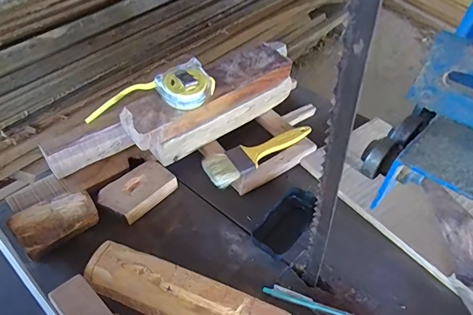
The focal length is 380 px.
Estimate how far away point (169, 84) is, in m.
0.503
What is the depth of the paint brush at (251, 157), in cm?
54.6
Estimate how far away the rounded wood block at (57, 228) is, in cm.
49.8
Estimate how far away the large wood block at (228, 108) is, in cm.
56.2
